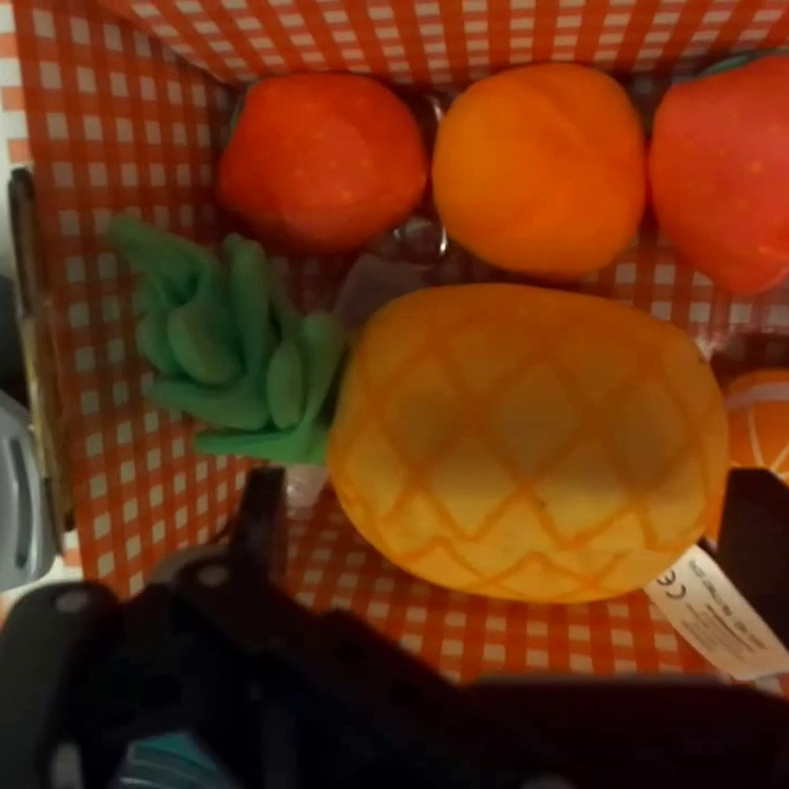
Question: How wide must the gripper open to fit around the orange? Use a full sentence.
Answer: The true width of the orange is 2.1in.

Question: Tell me how far it is between the orange at (540,169) and the strawberry at (764,169). Use a full sentence.
Answer: Taking depth into account, the orange and the strawberry are 1.9in apart.

